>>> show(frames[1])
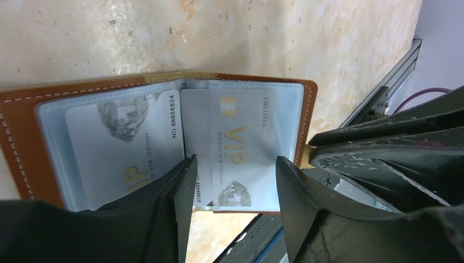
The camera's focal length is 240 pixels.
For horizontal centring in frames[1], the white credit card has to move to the right.
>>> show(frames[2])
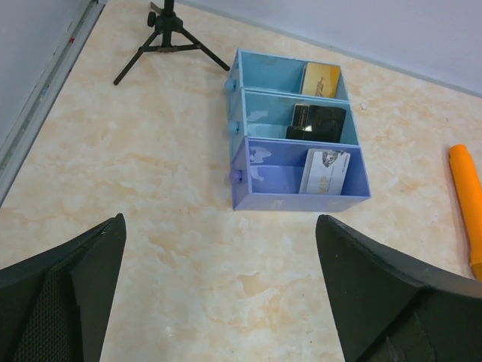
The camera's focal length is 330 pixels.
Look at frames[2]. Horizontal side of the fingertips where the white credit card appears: right
